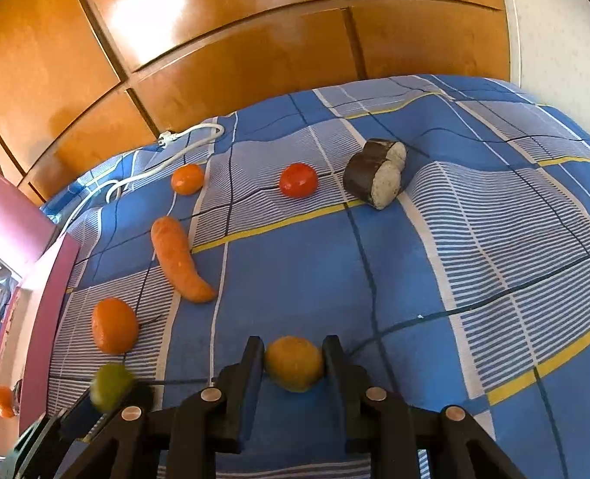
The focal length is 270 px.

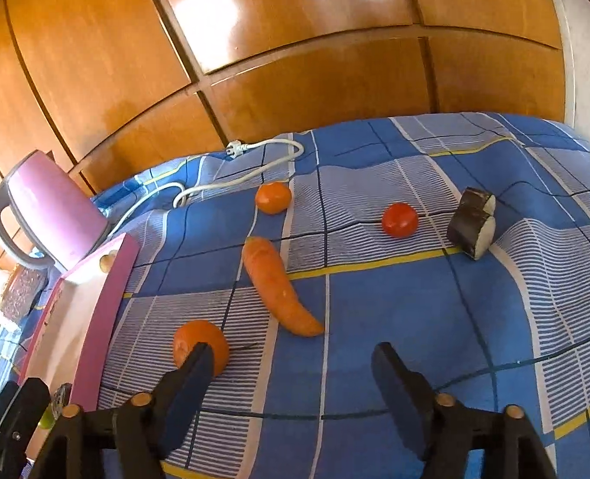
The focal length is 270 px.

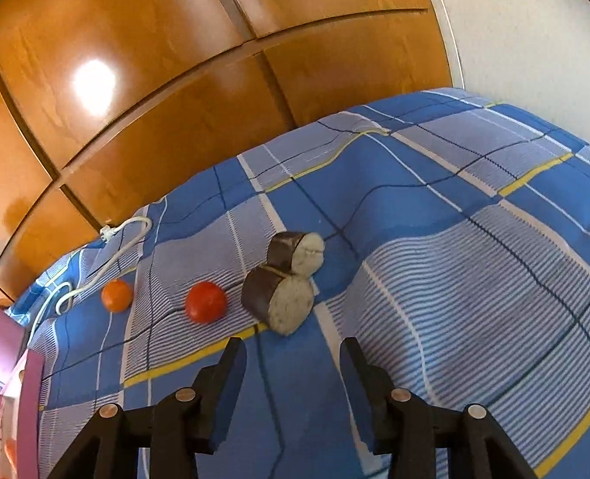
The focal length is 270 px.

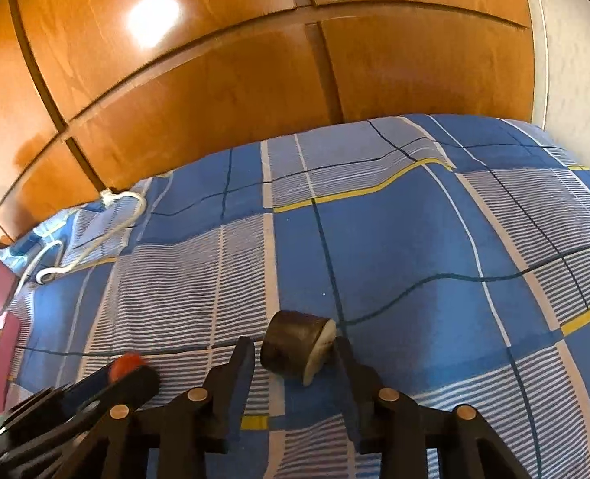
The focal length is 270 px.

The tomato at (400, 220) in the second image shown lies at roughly 7.7 inches from the camera.
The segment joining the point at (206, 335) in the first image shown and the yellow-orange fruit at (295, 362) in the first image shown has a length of 2.8 inches.
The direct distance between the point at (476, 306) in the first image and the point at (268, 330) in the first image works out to 4.4 inches.
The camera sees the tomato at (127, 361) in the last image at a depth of 5.0 inches.
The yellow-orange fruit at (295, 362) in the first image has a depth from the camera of 3.9 inches.
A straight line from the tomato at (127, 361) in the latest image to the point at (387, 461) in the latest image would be 5.9 inches long.
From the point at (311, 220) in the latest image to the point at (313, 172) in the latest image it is 2.7 inches.
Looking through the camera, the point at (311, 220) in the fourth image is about 7.8 inches away.
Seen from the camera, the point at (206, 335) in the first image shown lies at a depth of 5.7 inches.
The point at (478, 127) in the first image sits 9.0 inches from the camera.
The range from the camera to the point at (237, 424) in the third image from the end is 5.0 inches.
